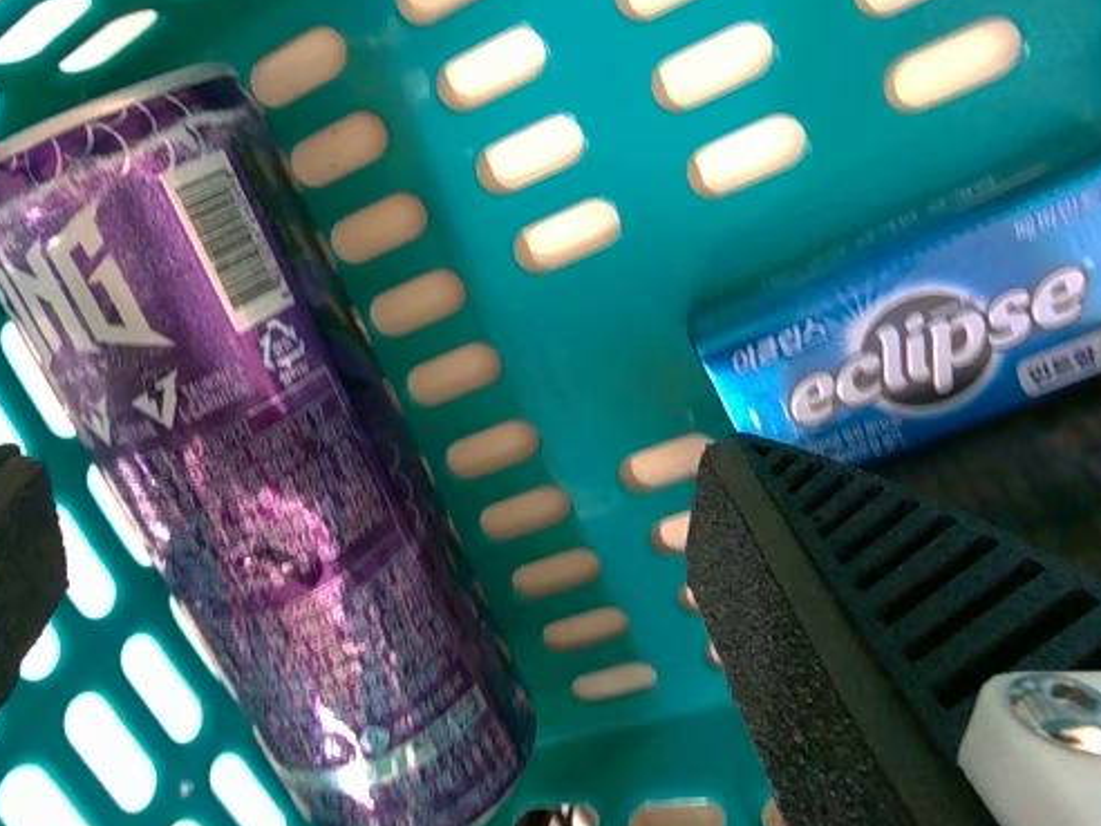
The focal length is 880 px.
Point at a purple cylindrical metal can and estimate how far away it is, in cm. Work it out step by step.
Pixel: (249, 462)
Edge pixels: (137, 531), (396, 409)
Size in the image = √((396 - 137)² + (531 - 409)²) = 286 px
Physical size ≈ 5.2 cm
Distance = focal length · physical size / size in the image = 880 · 5.2 / 286 = 16.0 cm
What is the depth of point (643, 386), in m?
0.186
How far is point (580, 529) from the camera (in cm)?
20.3
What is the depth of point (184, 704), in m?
0.184
